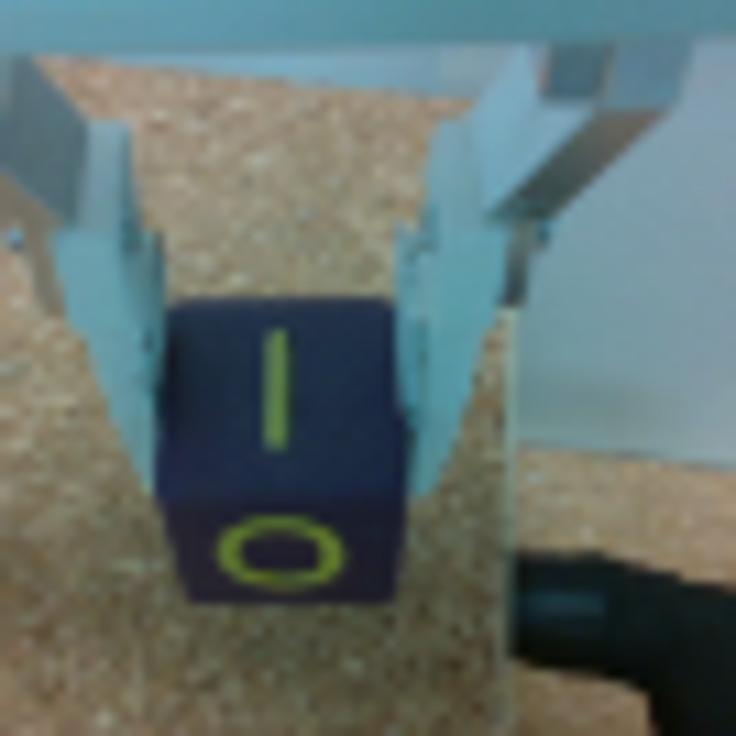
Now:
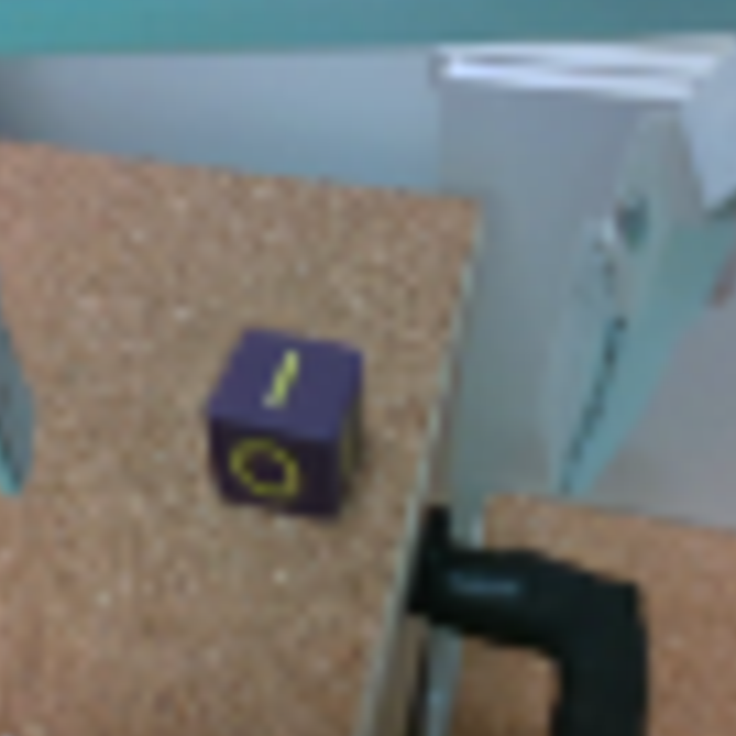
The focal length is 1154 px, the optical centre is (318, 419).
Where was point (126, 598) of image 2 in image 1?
[136, 716]
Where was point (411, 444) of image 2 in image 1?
[493, 452]
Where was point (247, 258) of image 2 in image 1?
[230, 194]
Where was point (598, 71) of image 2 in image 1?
out of view
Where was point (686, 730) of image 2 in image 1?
hidden
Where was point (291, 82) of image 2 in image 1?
out of view
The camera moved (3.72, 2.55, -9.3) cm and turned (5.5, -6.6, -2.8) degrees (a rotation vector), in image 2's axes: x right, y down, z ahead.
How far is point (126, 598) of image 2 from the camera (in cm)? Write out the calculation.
Match in image 1: (136, 716)
Lens distortion: small
With the camera's turn undone = (136, 716) rotated by (-5.5, 6.6, 2.8) degrees = (250, 827)
Parallax in y = 827 − 598 = 229 px
Pixels from centre = 827 − 419 = 408 px
Depth = (focal length × move down − pixels from centre × move ahead) ÷ parallax = (1154 × 2.55 − 408 × (-9.3)) ÷ 229 = (2942.7 − (-3794.4)) ÷ 229 = 6737.1 ÷ 229 = 29.4 cm
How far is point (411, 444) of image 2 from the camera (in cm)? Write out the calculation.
Match in image 1: (493, 452)
Lens distortion: small
With the camera's turn undone = (493, 452) rotated by (-5.5, 6.6, 2.8) degrees = (629, 578)
Parallax in x = 629 − 411 = 218 px
Pixels from centre = 629 − 318 = 311 px
Depth = (focal length × move right − pixels from centre × move ahead) ÷ parallax = (1154 × 3.72 − 311 × (-9.3)) ÷ 218 = (4292.88 − (-2892.3)) ÷ 218 = 7185.18 ÷ 218 = 33.0 cm
